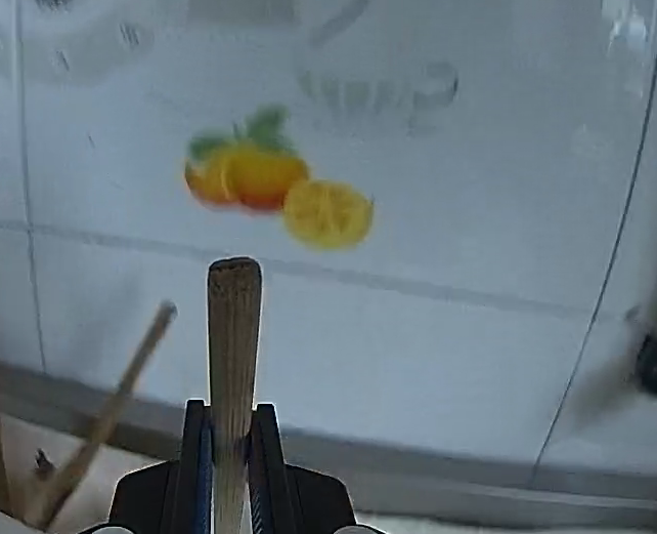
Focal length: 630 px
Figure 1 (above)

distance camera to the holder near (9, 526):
9.9 inches
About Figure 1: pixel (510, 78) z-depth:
11.1 inches
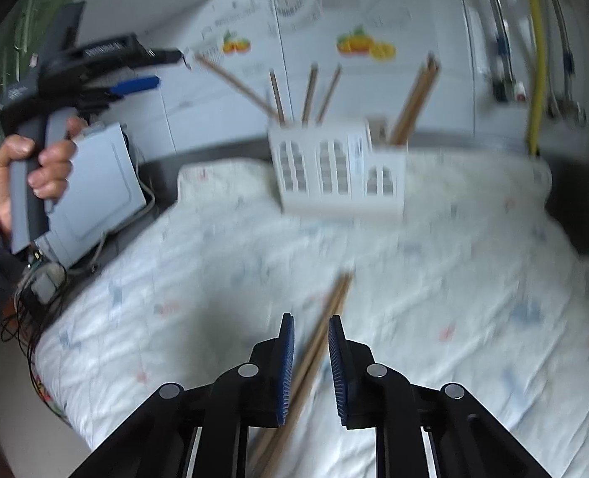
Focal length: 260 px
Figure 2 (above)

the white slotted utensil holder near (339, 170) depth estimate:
13.1 inches
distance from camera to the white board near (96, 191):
18.6 inches
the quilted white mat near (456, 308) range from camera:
7.9 inches
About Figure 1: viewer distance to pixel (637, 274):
12.4 inches
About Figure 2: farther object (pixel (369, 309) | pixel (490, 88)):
pixel (490, 88)
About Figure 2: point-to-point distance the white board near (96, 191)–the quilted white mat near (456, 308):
27.7 inches
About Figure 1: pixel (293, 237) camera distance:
13.0 inches
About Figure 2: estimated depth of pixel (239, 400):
2.4 inches
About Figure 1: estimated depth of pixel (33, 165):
12.9 inches
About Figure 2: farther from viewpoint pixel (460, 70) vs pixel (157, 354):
pixel (460, 70)
